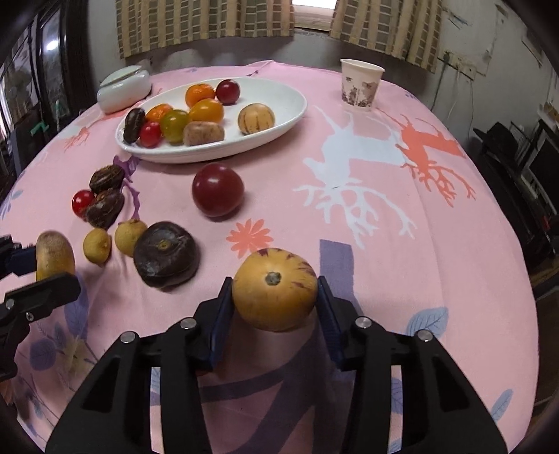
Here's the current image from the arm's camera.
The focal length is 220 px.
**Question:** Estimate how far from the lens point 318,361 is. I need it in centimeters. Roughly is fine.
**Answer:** 10 centimetres

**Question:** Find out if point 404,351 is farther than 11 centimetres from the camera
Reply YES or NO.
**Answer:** NO

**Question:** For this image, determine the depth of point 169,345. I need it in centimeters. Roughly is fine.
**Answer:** 6 centimetres

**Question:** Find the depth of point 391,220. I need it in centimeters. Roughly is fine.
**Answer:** 16 centimetres

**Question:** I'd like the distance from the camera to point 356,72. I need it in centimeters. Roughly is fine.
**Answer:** 24 centimetres

